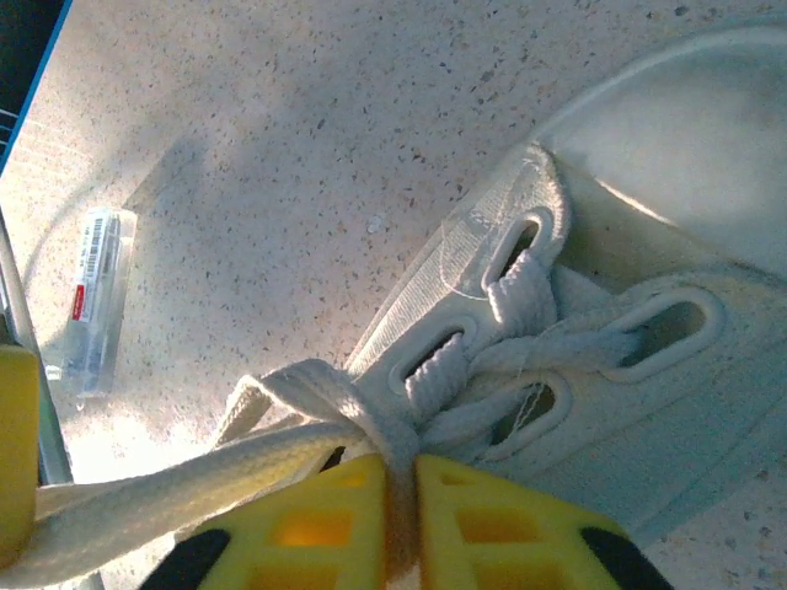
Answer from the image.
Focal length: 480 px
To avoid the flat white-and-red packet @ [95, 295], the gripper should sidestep right.
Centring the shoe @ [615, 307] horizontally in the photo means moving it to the left.
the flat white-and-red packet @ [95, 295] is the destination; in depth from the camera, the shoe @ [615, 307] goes farther
